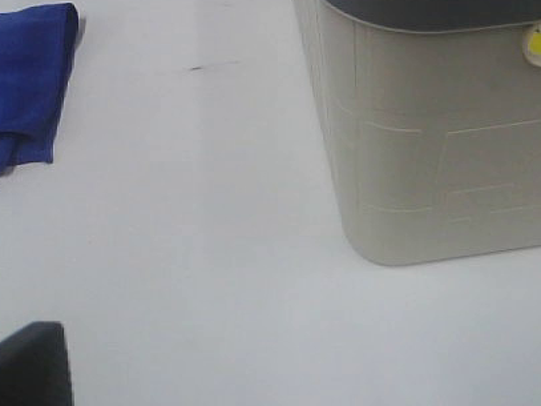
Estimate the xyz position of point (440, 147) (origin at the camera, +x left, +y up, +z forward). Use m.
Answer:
(-0.080, 0.026, 0.309)

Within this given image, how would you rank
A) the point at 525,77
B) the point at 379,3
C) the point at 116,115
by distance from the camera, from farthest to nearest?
1. the point at 116,115
2. the point at 525,77
3. the point at 379,3

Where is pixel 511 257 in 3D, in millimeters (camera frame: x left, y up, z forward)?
(-153, -35, 415)

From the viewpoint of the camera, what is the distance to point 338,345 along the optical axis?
388 millimetres

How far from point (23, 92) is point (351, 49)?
0.33 m

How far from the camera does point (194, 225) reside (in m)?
0.45

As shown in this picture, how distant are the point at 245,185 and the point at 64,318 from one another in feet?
0.47

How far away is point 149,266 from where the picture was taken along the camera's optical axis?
0.43 meters

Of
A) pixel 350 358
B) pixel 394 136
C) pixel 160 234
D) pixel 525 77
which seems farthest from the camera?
pixel 160 234

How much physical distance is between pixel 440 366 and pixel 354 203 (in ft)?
0.35

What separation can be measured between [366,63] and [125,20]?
0.38 m

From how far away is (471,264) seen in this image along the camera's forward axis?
41.4 cm

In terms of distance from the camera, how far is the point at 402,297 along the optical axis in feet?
1.32

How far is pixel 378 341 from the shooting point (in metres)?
0.39

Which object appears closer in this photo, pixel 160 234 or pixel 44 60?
pixel 160 234

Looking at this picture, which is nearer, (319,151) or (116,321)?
(116,321)

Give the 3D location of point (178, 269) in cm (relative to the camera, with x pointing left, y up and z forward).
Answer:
(5.8, -4.2, 43.1)

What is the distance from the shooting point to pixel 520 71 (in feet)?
0.88

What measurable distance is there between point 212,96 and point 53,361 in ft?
1.40

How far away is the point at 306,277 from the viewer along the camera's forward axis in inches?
16.47

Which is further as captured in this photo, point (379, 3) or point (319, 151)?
point (319, 151)

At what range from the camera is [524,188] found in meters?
0.35

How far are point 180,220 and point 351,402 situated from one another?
0.17 metres
